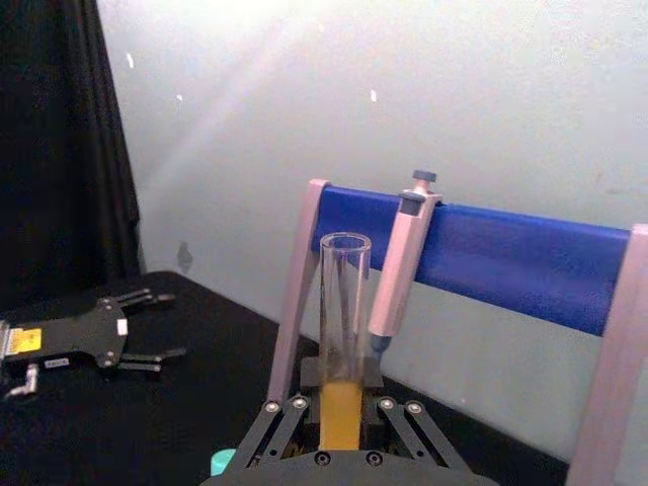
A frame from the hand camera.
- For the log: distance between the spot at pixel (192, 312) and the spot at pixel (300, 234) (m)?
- around 0.389 meters
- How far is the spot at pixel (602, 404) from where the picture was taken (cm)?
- around 24.1 centimeters
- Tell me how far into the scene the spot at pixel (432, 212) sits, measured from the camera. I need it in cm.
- around 32.0 centimeters
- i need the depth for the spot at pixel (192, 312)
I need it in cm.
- around 71.5 centimeters
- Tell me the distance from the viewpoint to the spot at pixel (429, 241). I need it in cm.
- around 32.5 centimeters
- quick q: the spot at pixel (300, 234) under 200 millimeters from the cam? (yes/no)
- no
